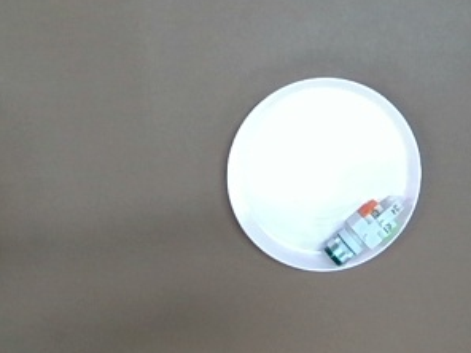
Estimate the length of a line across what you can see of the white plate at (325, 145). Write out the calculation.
Actual size ~ 18.3 cm
Opposite edges: (255, 242), (391, 106)
Size in the image = sqrt((391 - 255)**2 + (242 - 106)**2) = 192 px
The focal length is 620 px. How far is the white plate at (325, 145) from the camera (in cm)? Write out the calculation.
Depth = focal length * actual size / size in the image = 620 * 18.3 / 192 = 59.1 cm
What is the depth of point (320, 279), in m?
0.62
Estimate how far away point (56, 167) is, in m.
0.60
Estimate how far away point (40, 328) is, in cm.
63.1
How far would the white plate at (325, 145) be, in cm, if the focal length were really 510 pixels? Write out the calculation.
Depth = focal length * actual size / size in the image = 510 * 18.3 / 192 = 48.6 cm
